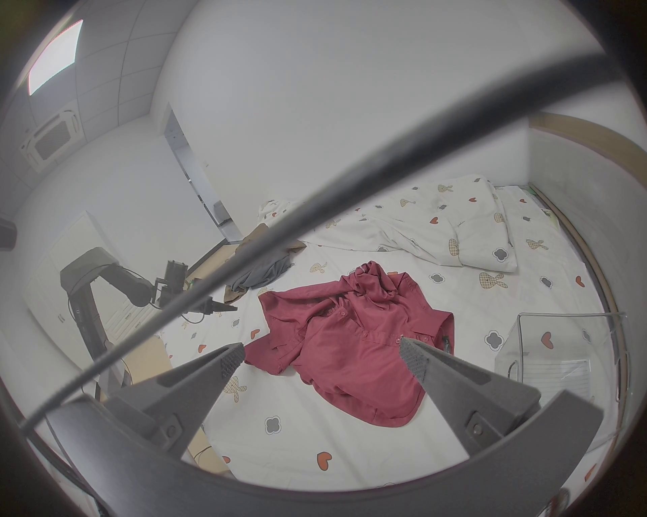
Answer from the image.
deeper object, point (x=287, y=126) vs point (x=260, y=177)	point (x=260, y=177)
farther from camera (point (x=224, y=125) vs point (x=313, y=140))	point (x=224, y=125)
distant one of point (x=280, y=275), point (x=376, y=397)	point (x=280, y=275)
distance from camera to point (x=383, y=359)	33 centimetres
